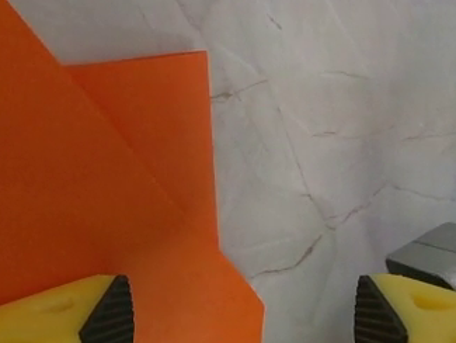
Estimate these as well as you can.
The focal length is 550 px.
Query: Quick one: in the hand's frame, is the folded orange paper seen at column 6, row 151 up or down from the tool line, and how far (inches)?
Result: 1.1 in up.
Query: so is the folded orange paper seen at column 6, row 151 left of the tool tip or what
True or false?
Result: True.
